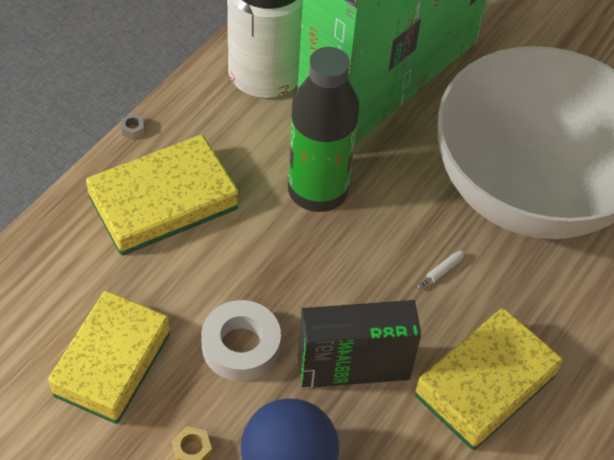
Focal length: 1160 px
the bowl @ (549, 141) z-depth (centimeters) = 102.3
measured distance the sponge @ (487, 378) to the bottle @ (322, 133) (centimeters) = 22.2
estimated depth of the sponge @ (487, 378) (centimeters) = 86.3
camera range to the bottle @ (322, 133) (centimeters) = 89.2
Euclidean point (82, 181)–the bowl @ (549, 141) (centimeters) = 40.7
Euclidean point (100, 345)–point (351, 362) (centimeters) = 18.7
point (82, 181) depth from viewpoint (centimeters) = 98.3
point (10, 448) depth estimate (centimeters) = 84.2
